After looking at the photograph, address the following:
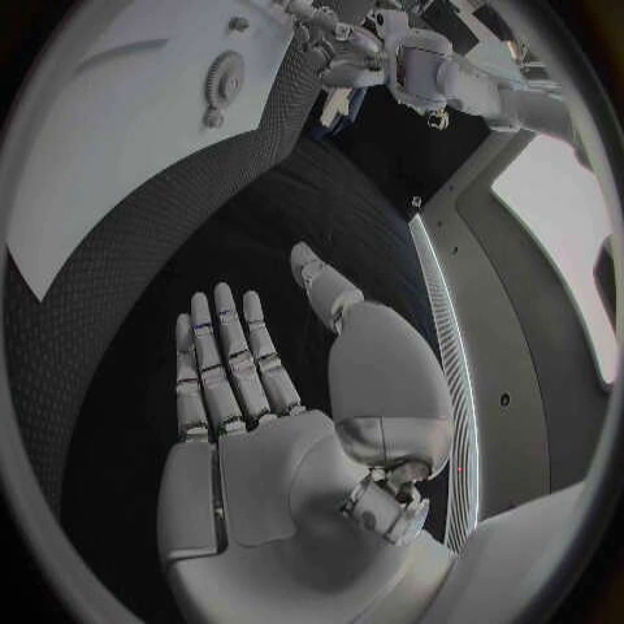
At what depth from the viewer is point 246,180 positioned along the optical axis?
38.6cm

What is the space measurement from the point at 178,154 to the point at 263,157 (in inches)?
12.91

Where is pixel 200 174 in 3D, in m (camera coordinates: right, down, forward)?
(-0.161, -0.165, 0.205)

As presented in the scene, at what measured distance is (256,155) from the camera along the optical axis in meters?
0.355

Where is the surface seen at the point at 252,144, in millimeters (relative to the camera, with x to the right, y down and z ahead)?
(-118, -288, 303)

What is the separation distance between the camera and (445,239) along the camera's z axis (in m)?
2.020

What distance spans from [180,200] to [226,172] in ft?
0.407

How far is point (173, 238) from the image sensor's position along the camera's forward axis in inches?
8.61

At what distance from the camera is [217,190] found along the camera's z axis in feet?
0.926

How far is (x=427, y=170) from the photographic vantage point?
203.3cm

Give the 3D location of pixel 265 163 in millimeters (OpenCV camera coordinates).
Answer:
(-124, -354, 444)

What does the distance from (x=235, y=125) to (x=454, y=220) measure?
2.905 m

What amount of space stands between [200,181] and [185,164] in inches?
2.21

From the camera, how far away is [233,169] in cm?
29.4

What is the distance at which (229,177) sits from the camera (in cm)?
29.6

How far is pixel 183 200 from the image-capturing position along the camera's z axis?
0.657ft

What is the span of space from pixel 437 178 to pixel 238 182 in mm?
3211
